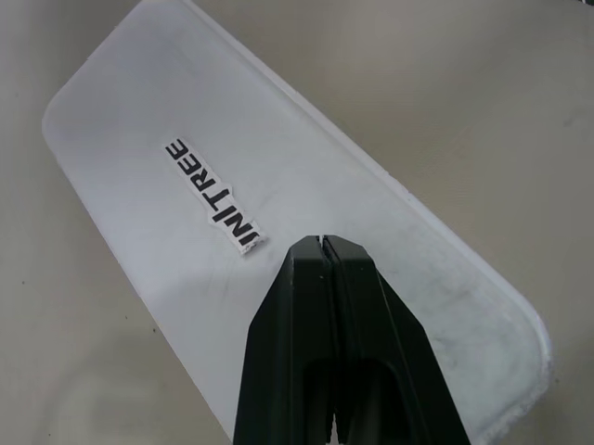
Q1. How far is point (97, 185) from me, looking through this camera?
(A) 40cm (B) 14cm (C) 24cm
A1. (B)

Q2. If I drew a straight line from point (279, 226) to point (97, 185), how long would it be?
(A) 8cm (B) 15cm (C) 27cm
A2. (A)

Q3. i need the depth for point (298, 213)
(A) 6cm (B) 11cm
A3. (B)

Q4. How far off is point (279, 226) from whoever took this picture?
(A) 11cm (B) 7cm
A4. (A)

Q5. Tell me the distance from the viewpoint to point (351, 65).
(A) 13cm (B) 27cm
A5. (A)

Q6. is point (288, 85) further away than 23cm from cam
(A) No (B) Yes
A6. (A)

